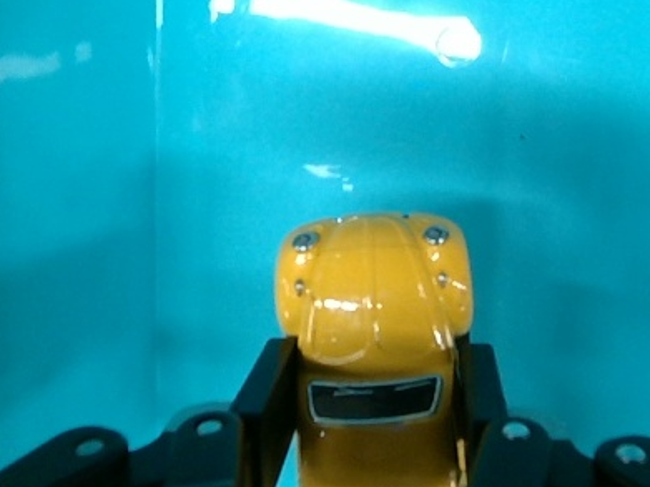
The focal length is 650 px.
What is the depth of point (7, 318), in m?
0.180
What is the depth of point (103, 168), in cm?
21.4
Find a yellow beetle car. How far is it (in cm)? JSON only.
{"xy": [374, 288], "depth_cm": 14.8}
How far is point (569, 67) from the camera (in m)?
0.240
